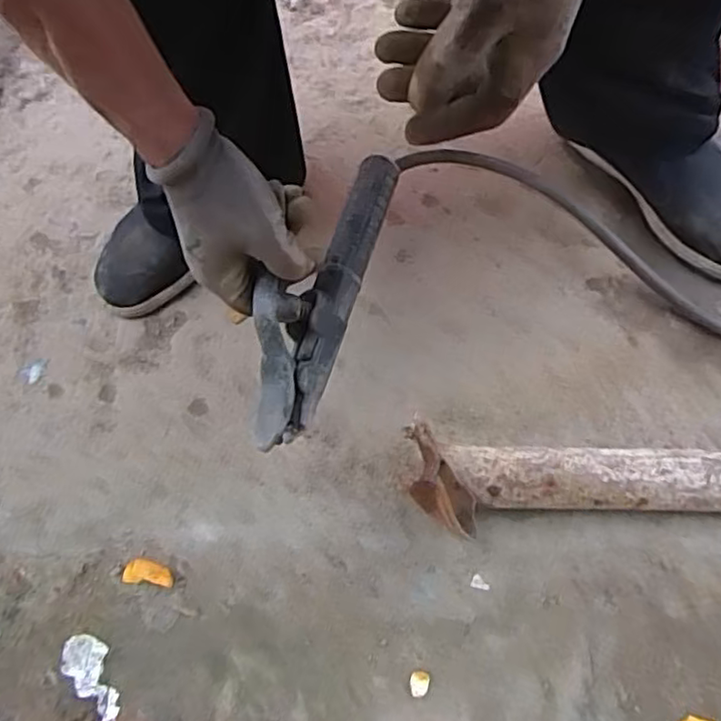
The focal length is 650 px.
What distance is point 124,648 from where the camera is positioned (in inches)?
20.74

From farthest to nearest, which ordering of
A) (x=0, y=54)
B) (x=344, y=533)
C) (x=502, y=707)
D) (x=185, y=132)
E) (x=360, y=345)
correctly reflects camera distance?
(x=0, y=54)
(x=360, y=345)
(x=344, y=533)
(x=502, y=707)
(x=185, y=132)

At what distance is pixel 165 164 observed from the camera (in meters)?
0.406

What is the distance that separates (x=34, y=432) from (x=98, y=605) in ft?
0.599

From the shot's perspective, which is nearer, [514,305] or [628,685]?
[628,685]

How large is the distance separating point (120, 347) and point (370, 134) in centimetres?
35.6

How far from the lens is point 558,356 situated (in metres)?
0.594

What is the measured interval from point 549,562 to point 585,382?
16.2cm

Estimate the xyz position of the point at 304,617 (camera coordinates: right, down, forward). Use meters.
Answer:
(-0.045, 0.206, 0.522)

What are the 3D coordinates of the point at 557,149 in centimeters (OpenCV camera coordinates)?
(21.1, -22.6, 69.2)

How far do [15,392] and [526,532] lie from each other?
1.653 feet

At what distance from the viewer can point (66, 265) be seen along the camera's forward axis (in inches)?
27.72

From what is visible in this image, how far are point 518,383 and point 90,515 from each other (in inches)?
15.71

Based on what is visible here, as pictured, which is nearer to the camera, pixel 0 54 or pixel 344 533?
pixel 344 533

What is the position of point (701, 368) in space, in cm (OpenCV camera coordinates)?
(30.5, 0.7, 57.7)

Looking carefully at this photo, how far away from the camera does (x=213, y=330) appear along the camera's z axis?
0.644 m

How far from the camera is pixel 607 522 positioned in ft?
1.735

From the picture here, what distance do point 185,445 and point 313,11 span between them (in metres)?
0.583

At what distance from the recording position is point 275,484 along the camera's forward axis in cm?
57.0

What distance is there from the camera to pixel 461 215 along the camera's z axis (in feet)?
2.186

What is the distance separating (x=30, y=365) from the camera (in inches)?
25.80

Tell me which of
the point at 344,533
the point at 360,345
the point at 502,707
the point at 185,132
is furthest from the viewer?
the point at 360,345
